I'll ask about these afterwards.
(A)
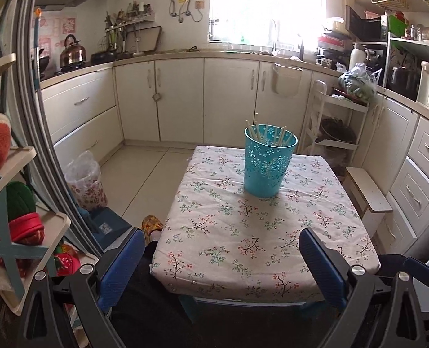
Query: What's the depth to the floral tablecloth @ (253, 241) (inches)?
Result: 14.6 in
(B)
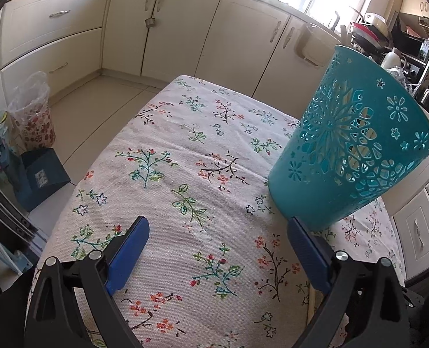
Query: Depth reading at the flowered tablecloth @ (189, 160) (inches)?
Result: 6.9 in
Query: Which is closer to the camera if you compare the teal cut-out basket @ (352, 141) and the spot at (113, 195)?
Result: The teal cut-out basket @ (352, 141)
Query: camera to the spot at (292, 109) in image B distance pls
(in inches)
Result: 38.3 in
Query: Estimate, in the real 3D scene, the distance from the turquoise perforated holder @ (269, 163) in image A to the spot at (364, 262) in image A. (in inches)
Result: 12.8 in
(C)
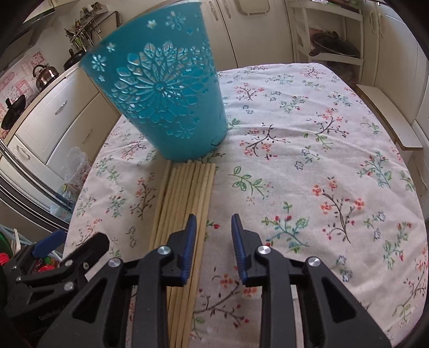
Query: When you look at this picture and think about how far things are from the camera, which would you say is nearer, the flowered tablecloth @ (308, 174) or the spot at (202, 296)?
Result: The spot at (202, 296)
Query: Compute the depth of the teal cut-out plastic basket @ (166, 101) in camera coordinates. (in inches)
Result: 4.7 in
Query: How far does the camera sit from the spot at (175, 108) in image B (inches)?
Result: 8.7 in
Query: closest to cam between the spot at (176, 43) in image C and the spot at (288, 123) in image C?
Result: The spot at (176, 43) in image C
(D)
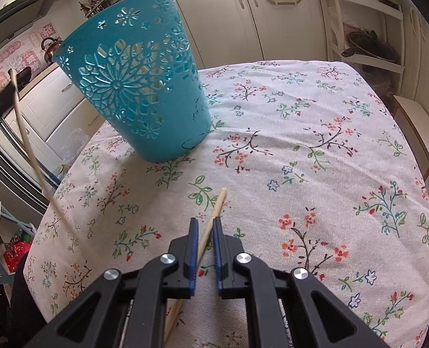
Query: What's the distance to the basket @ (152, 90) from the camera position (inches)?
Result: 5.0 in
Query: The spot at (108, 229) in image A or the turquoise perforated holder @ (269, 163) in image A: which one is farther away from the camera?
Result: The spot at (108, 229) in image A
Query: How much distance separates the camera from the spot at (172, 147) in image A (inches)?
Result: 61.4 in
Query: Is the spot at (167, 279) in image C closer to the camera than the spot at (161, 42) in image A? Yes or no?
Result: Yes
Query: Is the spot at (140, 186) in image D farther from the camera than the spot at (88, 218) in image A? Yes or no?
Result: No
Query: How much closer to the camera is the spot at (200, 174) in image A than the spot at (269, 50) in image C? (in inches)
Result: 6.2 in
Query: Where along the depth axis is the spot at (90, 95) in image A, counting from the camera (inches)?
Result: 40.7 in
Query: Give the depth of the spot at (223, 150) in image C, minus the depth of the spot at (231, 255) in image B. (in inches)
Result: 2.2 in
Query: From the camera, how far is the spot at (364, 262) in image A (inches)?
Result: 11.4 in
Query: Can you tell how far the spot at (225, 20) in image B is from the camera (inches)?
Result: 26.6 in
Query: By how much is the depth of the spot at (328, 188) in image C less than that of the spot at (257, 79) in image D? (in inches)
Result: 4.8 in
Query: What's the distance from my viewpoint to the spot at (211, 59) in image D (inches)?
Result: 37.3 in
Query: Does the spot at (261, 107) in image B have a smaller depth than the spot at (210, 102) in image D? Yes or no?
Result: No
